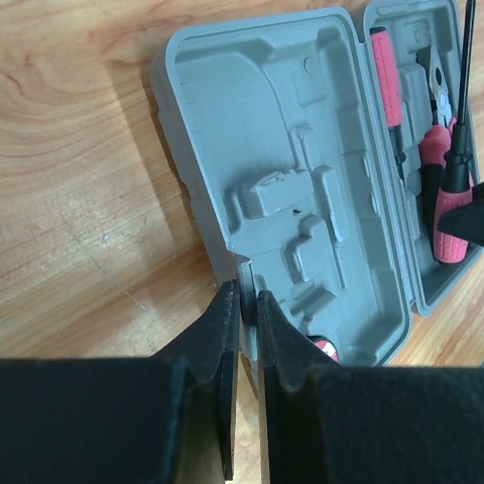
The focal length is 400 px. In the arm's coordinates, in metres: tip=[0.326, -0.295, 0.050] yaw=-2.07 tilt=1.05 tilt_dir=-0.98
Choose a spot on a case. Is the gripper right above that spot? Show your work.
Case: at (308, 216)
Where the gripper would land: (194, 284)
Error right in the picture ≈ 0.062 m
Error up in the picture ≈ 0.035 m
Picture right, in the arm's axes = (cos(yaw), sin(yaw)) = (cos(-2.07), sin(-2.07)) = (-0.479, -0.878)
Picture up, in the arm's axes = (-sin(yaw), cos(yaw)) = (0.878, -0.479)
Move = error right × picture right + error up × picture up = 0.062 × (-0.479, -0.878) + 0.035 × (0.878, -0.479) = (0.001, -0.071) m
Target = tip + move = (0.326, -0.295) + (0.001, -0.071) = (0.327, -0.366) m
Length of the move = √(0.001² + (-0.071)²) = 0.071 m
Lined up (within 0.02 m)? 0.071 ≥ 0.02, so no
